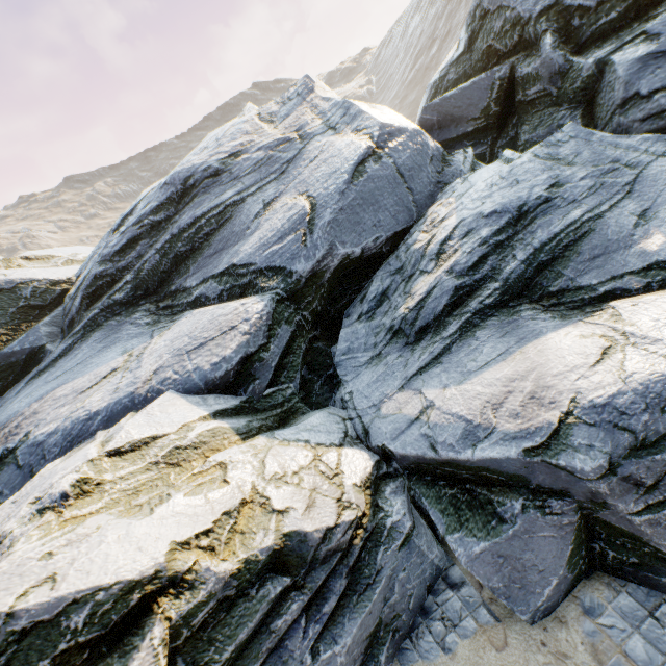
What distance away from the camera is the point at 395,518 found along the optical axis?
4238 millimetres

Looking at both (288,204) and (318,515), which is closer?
(318,515)

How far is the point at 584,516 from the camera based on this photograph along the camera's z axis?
348 cm

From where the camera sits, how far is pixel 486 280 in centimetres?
526

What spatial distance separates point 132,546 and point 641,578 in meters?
5.25

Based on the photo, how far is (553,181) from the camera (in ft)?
18.1

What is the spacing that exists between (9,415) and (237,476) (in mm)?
8009

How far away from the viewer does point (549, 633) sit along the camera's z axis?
3604mm

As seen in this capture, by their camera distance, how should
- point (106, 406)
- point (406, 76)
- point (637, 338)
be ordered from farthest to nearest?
point (406, 76) → point (106, 406) → point (637, 338)

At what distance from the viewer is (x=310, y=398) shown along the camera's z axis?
6895mm

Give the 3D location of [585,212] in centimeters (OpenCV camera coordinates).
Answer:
(374, -178, 493)

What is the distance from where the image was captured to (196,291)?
8.45 meters

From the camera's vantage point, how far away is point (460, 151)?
8.30 meters

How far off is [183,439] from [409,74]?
95490 millimetres

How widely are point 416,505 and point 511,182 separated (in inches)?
227

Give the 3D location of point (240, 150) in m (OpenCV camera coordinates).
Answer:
(-2.92, -5.78, 10.55)

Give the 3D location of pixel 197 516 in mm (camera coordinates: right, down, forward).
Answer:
(-1436, 1942, 3521)

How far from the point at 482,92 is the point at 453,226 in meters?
6.69

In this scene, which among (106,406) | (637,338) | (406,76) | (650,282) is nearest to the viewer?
(637,338)

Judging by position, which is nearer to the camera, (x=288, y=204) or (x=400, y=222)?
(x=400, y=222)

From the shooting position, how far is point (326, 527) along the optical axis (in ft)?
12.3

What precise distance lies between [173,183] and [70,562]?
10.5 m

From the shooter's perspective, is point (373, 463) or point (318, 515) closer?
point (318, 515)
